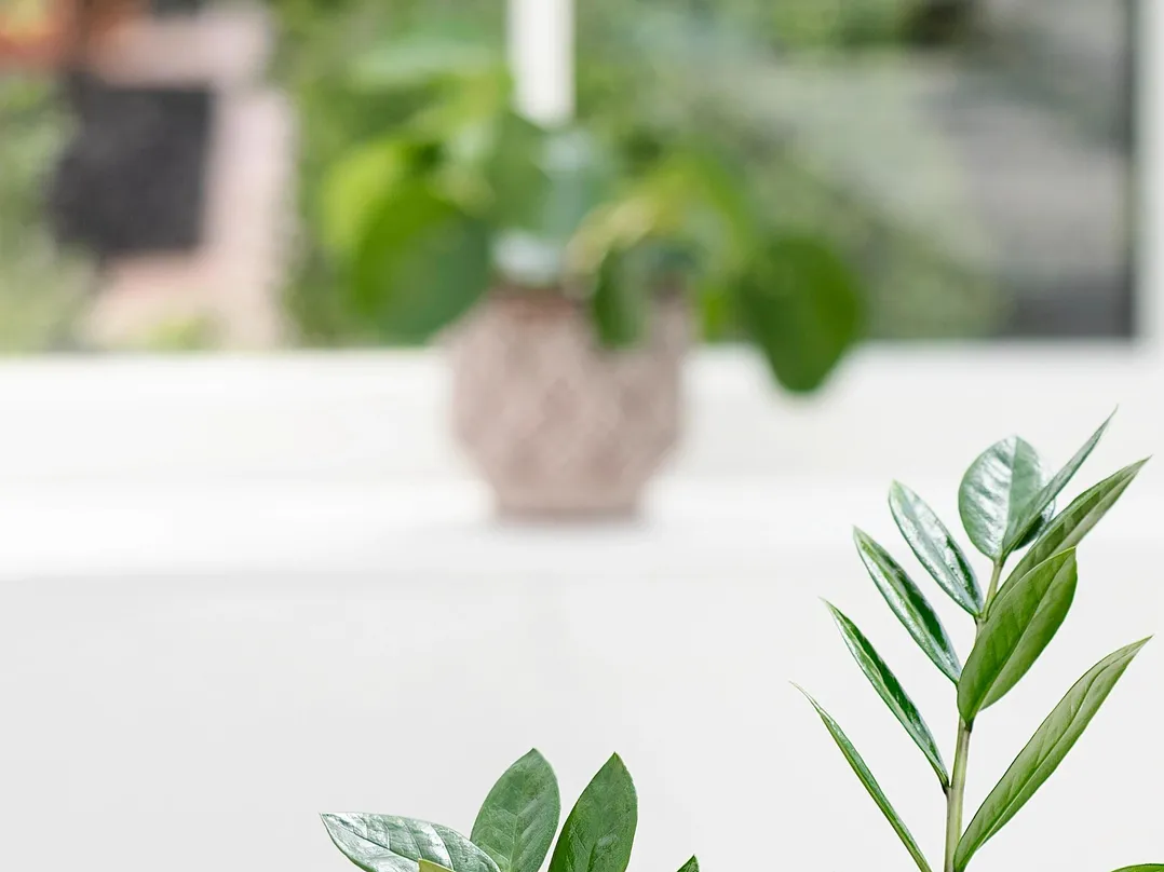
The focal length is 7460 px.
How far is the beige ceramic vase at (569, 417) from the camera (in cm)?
402.9
